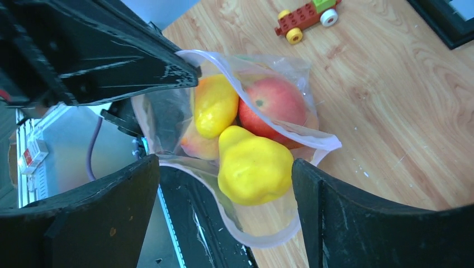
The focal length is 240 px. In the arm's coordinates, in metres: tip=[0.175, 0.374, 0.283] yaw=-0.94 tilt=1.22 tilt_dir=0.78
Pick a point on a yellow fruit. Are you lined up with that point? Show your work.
Yellow fruit: pixel (216, 97)
Where the gripper would land if lowered vertically: (254, 174)
Offset right in the picture ≈ -0.040 m
Offset up in the picture ≈ 0.082 m
Picture right, in the arm's axes = (cos(yaw), sin(yaw)) = (cos(-0.94), sin(-0.94)) = (0.590, -0.808)
Picture up, in the arm's axes = (-sin(yaw), cos(yaw)) = (0.808, 0.590)
Move = offset right × picture right + offset up × picture up = -0.040 × (0.590, -0.808) + 0.082 × (0.808, 0.590) = (0.043, 0.081) m
New position = tip + move = (0.175, 0.374) + (0.043, 0.081) = (0.218, 0.455) m
Distance to move = √(0.043² + 0.081²) = 0.092 m
Lined up (within 0.02 m)? 0.092 ≥ 0.02, so no
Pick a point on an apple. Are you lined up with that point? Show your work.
Apple: pixel (275, 96)
Where the gripper would land if lowered vertically: (254, 174)
Offset right in the picture ≈ 0.016 m
Offset up in the picture ≈ 0.084 m
Picture right, in the arm's axes = (cos(yaw), sin(yaw)) = (cos(-0.94), sin(-0.94)) = (0.590, -0.808)
Picture up, in the arm's axes = (-sin(yaw), cos(yaw)) = (0.808, 0.590)
Move = offset right × picture right + offset up × picture up = 0.016 × (0.590, -0.808) + 0.084 × (0.808, 0.590) = (0.077, 0.037) m
New position = tip + move = (0.175, 0.374) + (0.077, 0.037) = (0.252, 0.411) m
Distance to move = √(0.077² + 0.037²) = 0.085 m
Lined up (within 0.02 m)? 0.085 ≥ 0.02, so no
